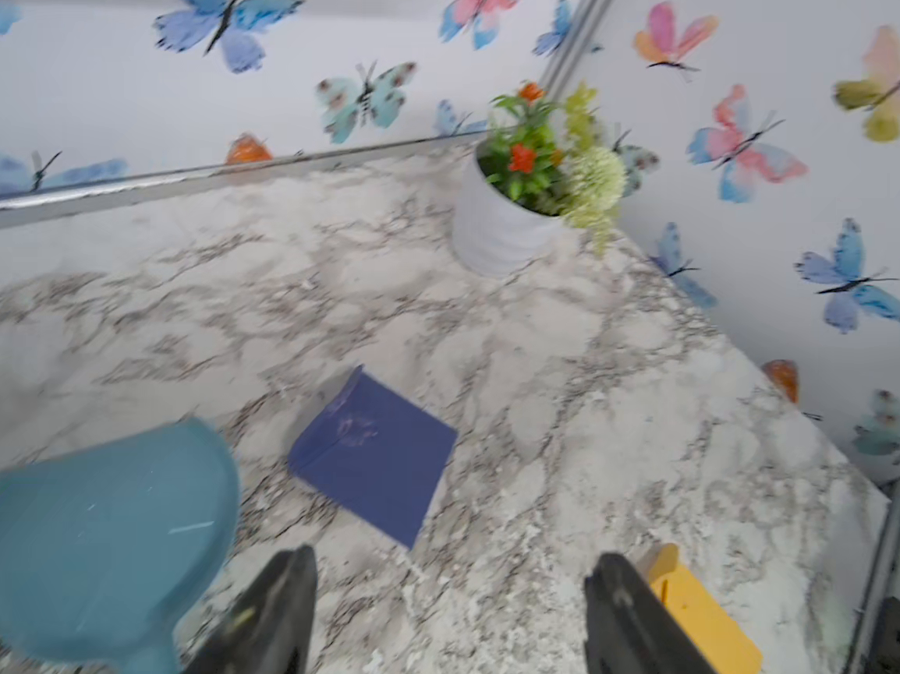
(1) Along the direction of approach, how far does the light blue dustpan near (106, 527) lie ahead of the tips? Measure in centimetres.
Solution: 16.8 centimetres
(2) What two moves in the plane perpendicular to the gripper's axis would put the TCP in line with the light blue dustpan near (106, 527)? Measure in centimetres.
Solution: 21.5 centimetres to the left and 19.7 centimetres down
